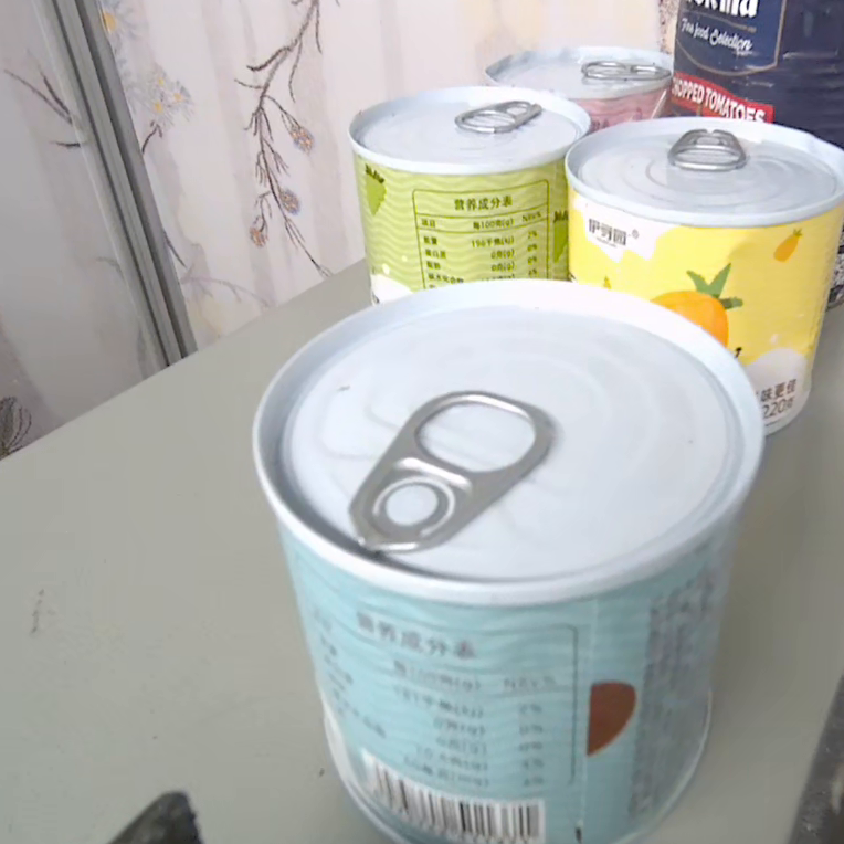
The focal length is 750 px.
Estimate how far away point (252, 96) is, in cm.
65.1
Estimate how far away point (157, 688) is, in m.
0.148
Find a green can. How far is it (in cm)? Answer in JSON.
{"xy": [463, 189], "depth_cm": 20.6}
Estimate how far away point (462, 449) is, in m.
0.107
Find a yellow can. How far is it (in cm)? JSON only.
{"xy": [706, 202], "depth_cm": 18.5}
